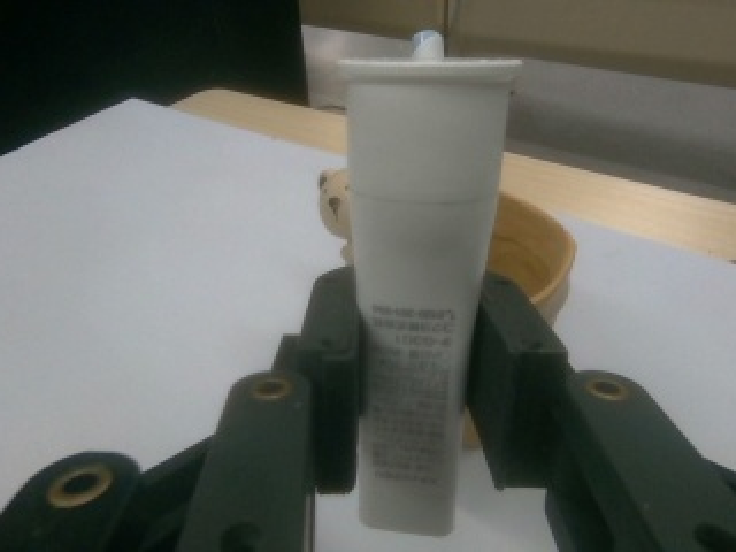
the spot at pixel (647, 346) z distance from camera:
23 cm
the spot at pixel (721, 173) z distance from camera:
156 cm
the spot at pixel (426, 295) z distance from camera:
8 cm
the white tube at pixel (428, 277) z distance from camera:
8 cm
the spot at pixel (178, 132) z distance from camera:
44 cm
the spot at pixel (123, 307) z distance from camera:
27 cm
